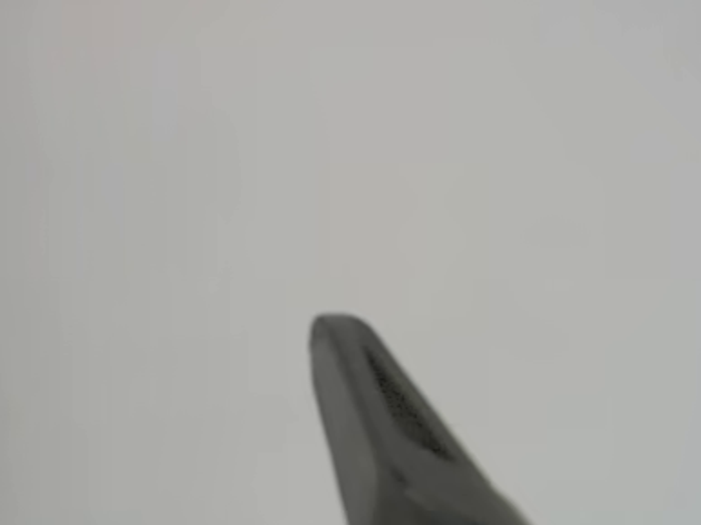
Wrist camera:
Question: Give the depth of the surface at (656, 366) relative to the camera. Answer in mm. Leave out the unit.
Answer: 709

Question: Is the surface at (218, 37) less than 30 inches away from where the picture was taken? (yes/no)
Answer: yes

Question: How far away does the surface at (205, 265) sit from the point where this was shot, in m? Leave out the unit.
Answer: 0.67

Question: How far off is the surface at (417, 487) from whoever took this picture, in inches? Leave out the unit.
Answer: 3

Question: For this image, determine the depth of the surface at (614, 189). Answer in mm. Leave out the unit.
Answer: 640

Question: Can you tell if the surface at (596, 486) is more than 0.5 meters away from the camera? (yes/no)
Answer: yes

